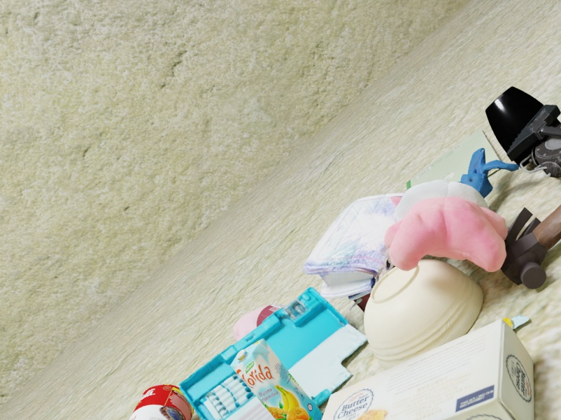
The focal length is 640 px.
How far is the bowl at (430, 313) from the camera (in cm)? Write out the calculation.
Edges: (365, 335), (479, 286)
Actual size ~ 14.5 cm
Size in pixels = sqrt((479 - 365)**2 + (335 - 286)**2) = 124 px
Distance = focal length * actual size / size in pixels = 640 * 14.5 / 124 = 74.8 cm
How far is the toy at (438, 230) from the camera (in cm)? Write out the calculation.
Edges: (386, 232), (506, 234)
Actual size ~ 14.2 cm
Size in pixels = sqrt((506 - 386)**2 + (234 - 232)**2) = 120 px
Distance = focal length * actual size / size in pixels = 640 * 14.2 / 120 = 75.7 cm
